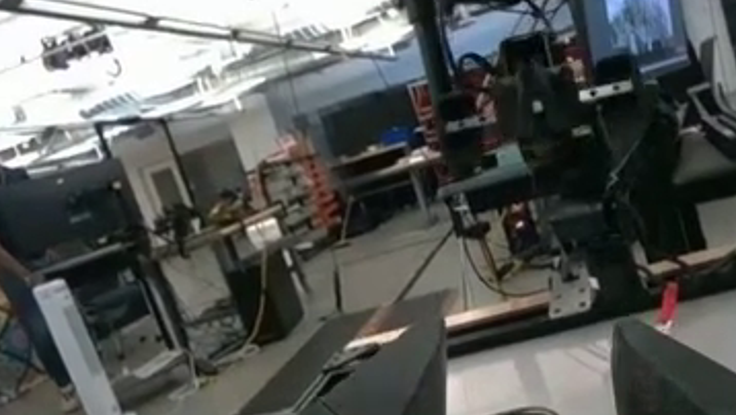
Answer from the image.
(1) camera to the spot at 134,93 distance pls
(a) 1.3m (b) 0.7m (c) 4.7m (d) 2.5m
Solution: c
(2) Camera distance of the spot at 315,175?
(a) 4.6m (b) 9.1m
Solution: a
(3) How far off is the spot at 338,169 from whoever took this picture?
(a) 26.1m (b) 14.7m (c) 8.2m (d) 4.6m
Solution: d
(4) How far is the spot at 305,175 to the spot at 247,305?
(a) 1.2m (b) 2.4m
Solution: a
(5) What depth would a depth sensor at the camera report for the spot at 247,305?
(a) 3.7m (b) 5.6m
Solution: a
